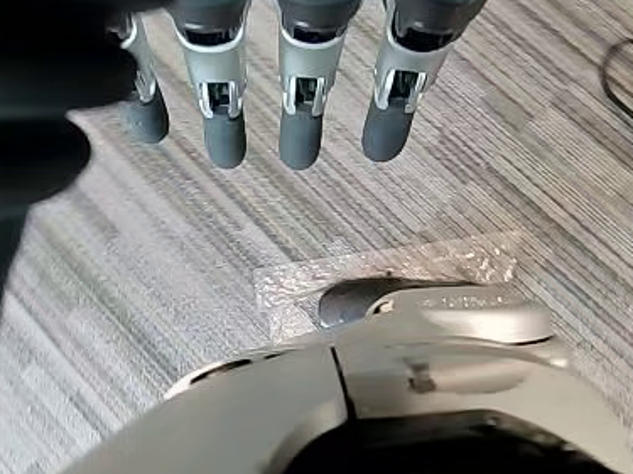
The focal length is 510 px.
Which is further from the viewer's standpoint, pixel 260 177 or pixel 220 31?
pixel 260 177

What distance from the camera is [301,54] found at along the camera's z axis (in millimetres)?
149

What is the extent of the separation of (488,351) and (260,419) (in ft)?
0.213

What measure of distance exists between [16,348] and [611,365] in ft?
2.258

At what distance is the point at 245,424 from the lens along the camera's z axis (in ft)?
0.362

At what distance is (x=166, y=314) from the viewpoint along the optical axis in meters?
0.591

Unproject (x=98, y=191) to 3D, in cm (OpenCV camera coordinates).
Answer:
(-27.6, -5.9, 62.1)

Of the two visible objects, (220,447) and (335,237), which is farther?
(335,237)

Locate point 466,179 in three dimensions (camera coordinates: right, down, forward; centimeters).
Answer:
(16.9, -6.5, 60.4)

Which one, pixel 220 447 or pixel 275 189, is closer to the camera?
pixel 220 447

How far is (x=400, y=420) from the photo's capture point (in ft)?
0.304

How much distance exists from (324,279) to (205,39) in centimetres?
46.7

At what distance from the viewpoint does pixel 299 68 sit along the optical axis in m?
0.155

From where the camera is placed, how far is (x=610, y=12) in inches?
24.56

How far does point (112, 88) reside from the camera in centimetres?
6.1

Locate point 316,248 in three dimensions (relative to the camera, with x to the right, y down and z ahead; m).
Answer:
(0.000, 0.014, 0.595)

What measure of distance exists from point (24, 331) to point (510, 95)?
64.6cm

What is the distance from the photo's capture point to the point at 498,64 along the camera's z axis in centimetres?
62.1

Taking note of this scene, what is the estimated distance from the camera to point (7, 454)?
0.573 m

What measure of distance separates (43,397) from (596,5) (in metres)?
0.794

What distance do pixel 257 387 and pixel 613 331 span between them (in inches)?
22.22
